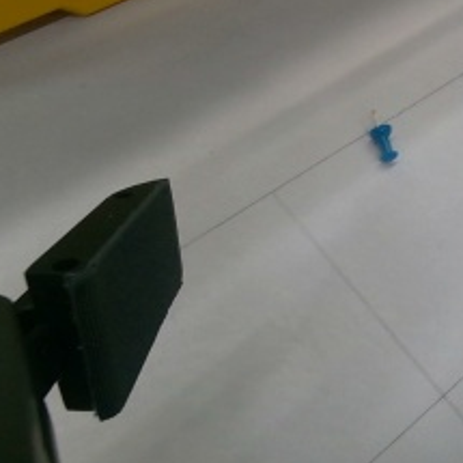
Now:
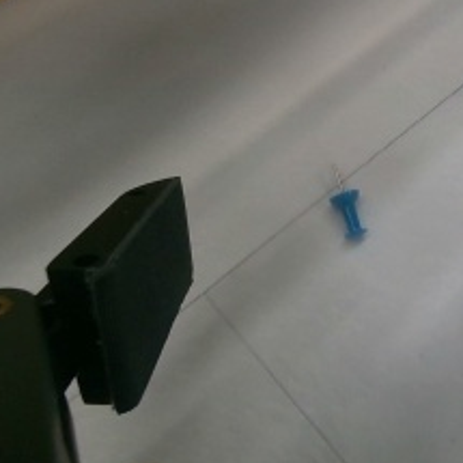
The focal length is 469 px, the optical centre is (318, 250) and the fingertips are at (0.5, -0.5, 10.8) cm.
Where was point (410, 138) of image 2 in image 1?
[428, 102]
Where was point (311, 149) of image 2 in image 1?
[355, 102]
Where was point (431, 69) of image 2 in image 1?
[445, 58]
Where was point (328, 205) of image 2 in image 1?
[367, 139]
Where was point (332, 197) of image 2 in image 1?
[371, 131]
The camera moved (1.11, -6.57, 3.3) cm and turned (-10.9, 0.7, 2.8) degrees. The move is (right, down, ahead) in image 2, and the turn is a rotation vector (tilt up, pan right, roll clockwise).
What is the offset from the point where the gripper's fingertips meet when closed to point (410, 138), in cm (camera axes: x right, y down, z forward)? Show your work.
Same point in image 1: (428, 102)
Lens distortion: small
With the camera's turn undone = (428, 102) rotated by (10.9, -0.7, -2.8) degrees = (421, -9)
Disparity in y = -9 − 138 = -147 px
Pixels from centre = -9 − 250 = -259 px
Depth = (focal length × move down − pixels from centre × move ahead) / disparity = (469 × (-6.57) − (-259) × 3.3) / (-147) = (-3081.33 − (-854.7)) / (-147) = -2226.63 / (-147) = 15.1 cm
Right of the camera = (x − centre x) × depth / focal length = (410 − 318) × 15.1 / 469 = 3.0 cm
Down from the camera = (y − centre y) × depth / focal length = (138 − 250) × 15.1 / 469 = -3.6 cm
Offset = (right, down, depth) − fingertips = (3.0, -3.6, 15.1) − (0.5, -0.5, 10.8) = (2.5, -3.1, 4.3) cm
Would the fingertips close on that exact spot? no
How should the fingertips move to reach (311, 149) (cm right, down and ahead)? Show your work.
Same point in image 1: (355, 102)
Lens distortion: small
With the camera's turn undone = (355, 102) rotated by (10.9, -0.7, -2.8) degrees = (342, -5)
Disparity in y = -5 − 149 = -154 px
Pixels from centre = -5 − 250 = -255 px
Depth = (focal length × move down − pixels from centre × move ahead) / disparity = (469 × (-6.57) − (-255) × 3.3) / (-154) = (-3081.33 − (-841.5)) / (-154) = -2239.83 / (-154) = 14.5 cm
Right of the camera = (x − centre x) × depth / focal length = (311 − 318) × 14.5 / 469 = -0.2 cm
Down from the camera = (y − centre y) × depth / focal length = (149 − 250) × 14.5 / 469 = -3.1 cm
Offset = (right, down, depth) − fingertips = (-0.2, -3.1, 14.5) − (0.5, -0.5, 10.8) = (-0.7, -2.6, 3.7) cm
Would the fingertips close on that exact spot? no
